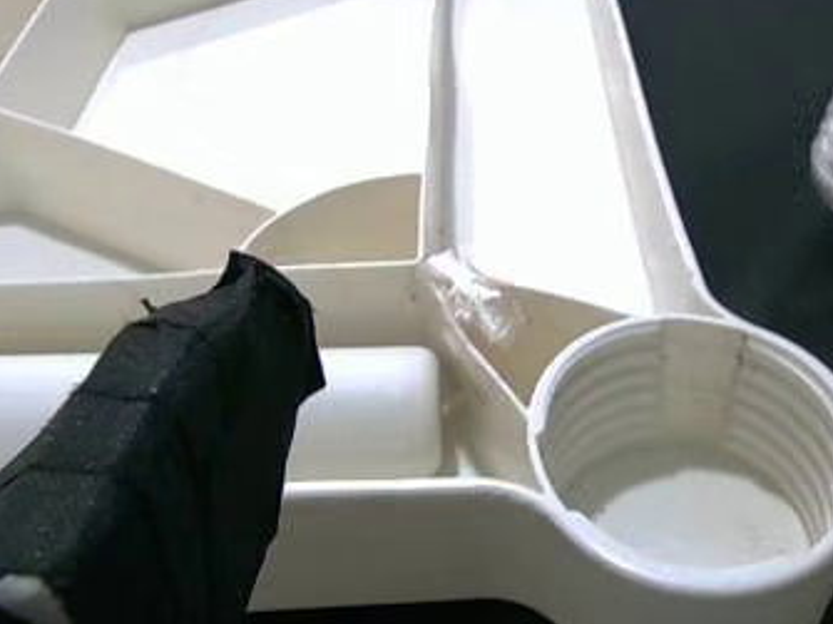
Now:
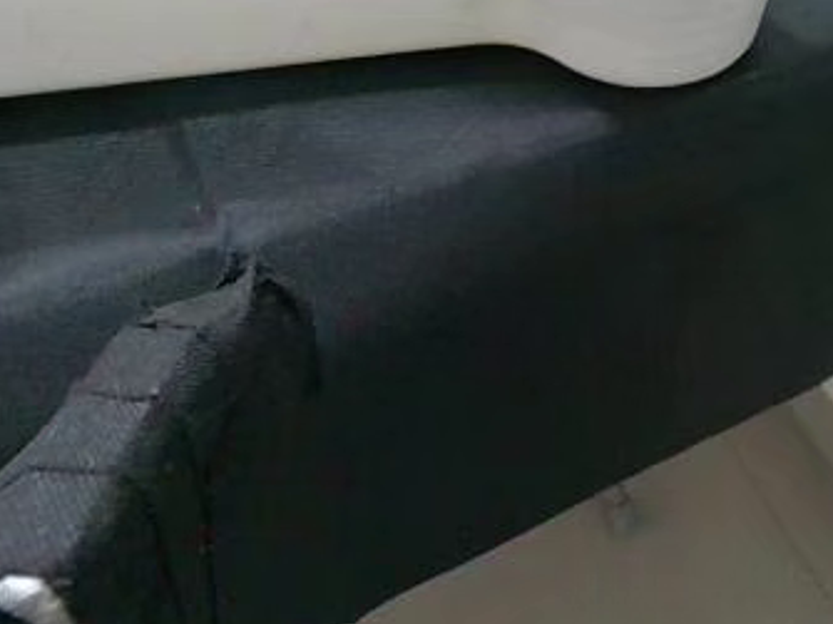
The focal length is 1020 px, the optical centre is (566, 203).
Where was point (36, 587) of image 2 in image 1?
on the gripper
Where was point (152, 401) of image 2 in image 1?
on the gripper
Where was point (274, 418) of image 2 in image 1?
on the gripper
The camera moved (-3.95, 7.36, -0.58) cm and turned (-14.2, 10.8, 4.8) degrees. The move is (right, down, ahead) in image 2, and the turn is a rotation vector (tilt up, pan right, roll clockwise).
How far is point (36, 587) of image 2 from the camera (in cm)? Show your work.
In image 1: it moves with the camera, so can't triangulate
Estimated depth: about 5.9 cm
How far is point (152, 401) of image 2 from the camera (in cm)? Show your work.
In image 1: it moves with the camera, so can't triangulate
Estimated depth: about 7.4 cm
